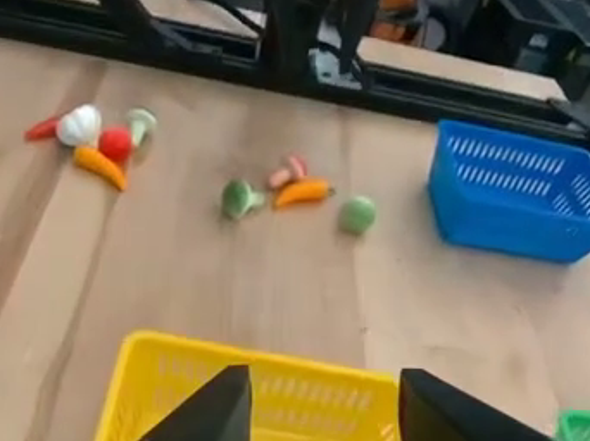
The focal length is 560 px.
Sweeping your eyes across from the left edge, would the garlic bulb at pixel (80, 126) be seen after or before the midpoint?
Before
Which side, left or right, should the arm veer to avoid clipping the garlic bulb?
Right
